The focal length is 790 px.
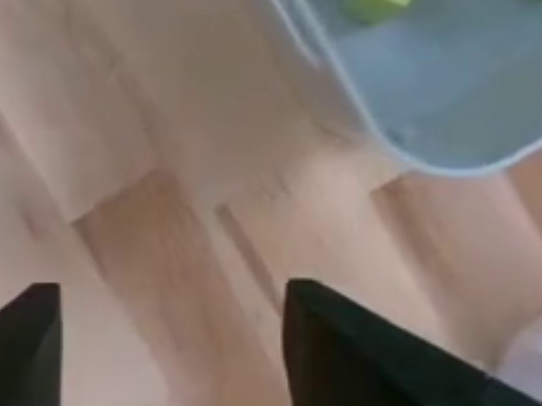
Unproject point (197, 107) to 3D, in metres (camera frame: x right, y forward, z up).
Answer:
(-0.026, 0.265, 0.032)

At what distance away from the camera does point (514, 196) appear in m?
0.290

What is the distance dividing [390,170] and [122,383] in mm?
117

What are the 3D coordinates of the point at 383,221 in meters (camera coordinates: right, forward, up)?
(0.036, 0.281, -0.006)

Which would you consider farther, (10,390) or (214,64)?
(214,64)

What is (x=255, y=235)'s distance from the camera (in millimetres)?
272

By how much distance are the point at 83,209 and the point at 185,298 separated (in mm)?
46

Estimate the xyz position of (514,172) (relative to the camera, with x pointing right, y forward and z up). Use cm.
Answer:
(8.0, 28.9, 1.1)

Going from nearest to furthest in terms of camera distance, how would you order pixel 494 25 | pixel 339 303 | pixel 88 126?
1. pixel 339 303
2. pixel 88 126
3. pixel 494 25

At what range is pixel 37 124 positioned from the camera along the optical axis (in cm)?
25.4

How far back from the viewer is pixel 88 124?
10.16 inches

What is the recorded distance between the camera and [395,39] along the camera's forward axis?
0.901ft

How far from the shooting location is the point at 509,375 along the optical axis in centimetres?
29.1

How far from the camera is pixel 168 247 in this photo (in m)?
0.266

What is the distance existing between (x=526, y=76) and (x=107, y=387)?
0.172m

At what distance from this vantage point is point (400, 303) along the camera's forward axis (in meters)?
0.284

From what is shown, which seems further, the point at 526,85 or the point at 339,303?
the point at 526,85

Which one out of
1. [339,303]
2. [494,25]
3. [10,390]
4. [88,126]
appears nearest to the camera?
[10,390]

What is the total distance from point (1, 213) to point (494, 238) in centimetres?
16.9

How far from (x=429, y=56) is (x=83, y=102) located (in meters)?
0.117

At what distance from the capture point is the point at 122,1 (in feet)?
0.845

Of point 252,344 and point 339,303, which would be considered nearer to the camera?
point 339,303
